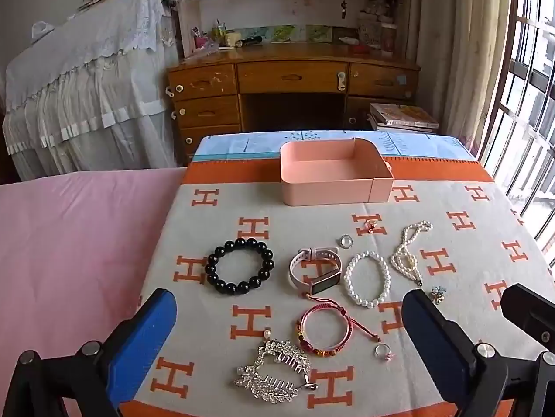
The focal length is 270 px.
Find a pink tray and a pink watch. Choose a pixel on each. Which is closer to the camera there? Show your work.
Pink tray: at (347, 171), depth ~ 48.8 cm
Pink watch: at (330, 279), depth ~ 30.8 cm
Depths: 30.8 < 48.8
Closer: pink watch
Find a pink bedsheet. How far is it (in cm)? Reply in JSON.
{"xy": [77, 263], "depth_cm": 50.2}
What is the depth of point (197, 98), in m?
1.15
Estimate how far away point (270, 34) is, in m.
1.36
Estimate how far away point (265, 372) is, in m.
0.25
